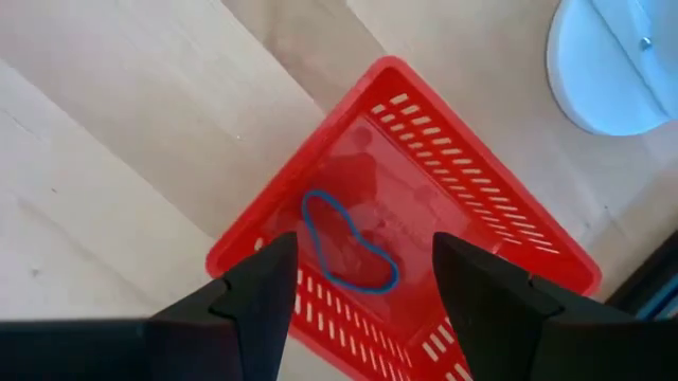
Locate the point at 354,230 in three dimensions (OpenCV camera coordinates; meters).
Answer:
(0.010, 0.024, 0.200)

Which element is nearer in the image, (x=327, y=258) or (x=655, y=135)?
(x=327, y=258)

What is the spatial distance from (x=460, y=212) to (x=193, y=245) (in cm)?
15.5

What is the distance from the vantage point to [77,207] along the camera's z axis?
175 millimetres

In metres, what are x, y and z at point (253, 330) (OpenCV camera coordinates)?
(-0.016, 0.027, 0.065)

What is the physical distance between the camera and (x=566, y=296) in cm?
6.7

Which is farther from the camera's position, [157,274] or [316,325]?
[157,274]

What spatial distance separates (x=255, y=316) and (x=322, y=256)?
0.134 m

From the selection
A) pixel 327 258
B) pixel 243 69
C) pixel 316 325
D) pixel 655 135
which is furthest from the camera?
pixel 655 135

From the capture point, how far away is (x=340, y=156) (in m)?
0.191

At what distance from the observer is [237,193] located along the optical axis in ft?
0.614

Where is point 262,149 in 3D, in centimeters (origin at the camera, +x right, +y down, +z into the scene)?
(-4.1, -2.1, 18.6)

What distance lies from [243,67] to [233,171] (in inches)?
2.16

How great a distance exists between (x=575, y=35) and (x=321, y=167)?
6.48 inches

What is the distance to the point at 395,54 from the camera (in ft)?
0.624

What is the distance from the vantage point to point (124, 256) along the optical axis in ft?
0.597

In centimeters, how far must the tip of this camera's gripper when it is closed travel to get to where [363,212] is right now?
9.0

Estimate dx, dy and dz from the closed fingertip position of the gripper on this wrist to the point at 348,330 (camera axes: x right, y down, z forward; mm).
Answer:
(-5, 54, 68)

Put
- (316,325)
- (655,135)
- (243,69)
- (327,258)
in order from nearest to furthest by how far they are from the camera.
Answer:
(316,325), (243,69), (327,258), (655,135)

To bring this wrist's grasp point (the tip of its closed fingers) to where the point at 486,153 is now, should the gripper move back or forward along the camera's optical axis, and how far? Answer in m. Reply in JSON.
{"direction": "forward", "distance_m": 0.035}

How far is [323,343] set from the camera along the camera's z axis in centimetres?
15.0

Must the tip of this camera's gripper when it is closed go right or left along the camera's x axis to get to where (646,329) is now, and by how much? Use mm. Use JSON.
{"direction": "right", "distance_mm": 28}

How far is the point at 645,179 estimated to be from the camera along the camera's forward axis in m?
0.232

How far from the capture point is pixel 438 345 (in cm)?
20.4

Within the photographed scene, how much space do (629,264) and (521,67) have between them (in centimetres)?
16.2

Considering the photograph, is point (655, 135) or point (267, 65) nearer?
point (267, 65)
